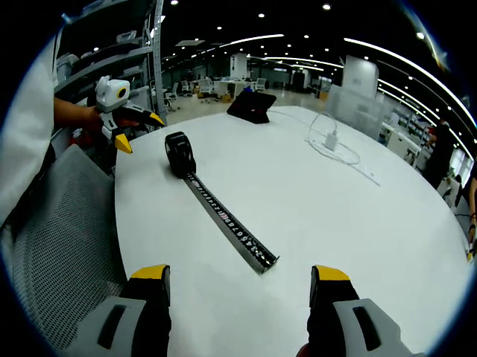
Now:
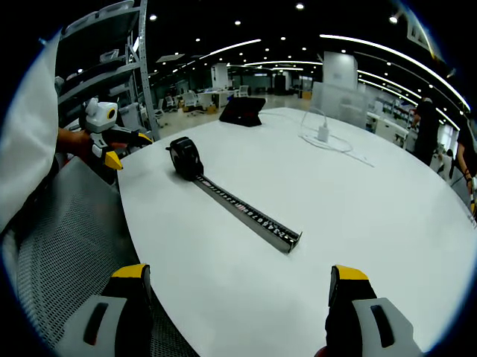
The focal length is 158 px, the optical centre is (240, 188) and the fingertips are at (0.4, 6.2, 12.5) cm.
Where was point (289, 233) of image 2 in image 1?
[267, 253]
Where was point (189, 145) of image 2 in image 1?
[183, 142]
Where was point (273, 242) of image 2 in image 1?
[249, 259]
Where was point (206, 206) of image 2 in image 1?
[192, 208]
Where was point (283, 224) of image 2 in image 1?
[262, 243]
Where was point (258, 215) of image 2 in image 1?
[239, 228]
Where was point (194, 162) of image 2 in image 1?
[187, 159]
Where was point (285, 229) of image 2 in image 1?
[263, 248]
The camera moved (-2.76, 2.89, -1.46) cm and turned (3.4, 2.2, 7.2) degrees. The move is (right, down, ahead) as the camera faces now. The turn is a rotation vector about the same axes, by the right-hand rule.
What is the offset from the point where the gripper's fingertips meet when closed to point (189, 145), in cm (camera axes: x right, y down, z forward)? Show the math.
In image 1: (183, 142)
Lens distortion: too large to triangulate
Depth ≈ 30.2 cm
Right of the camera ≈ -10.4 cm
Down from the camera ≈ -8.9 cm
From the fingertips = (right, down, depth) - fingertips = (-10.4, -8.9, 30.2) - (0.4, 6.2, 12.5) = (-10.8, -15.1, 17.7) cm
Between the fingers? no
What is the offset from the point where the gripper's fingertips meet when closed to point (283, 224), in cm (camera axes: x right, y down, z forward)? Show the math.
In image 1: (262, 243)
Lens distortion: small
Corrected for the turn = (262, 243) rotated by (-3.4, -2.2, -7.2) degrees = (264, 250)
Disparity in y = 250 - 224 = 26 px
Pixels from centre = 250 - 188 = 62 px
Depth = (focal length · move down - pixels from centre · move ahead) / disparity = (158 · 2.89 - 62 · (-1.46)) / 26 = (456.62 - (-90.52)) / 26 = 547.14 / 26 = 21.0 cm
Right of the camera ≈ 6.0 cm
Down from the camera ≈ 4.9 cm
From the fingertips = (right, down, depth) - fingertips = (6.0, 4.9, 21.0) - (0.4, 6.2, 12.5) = (5.6, -1.3, 8.5) cm
Between the fingers? no
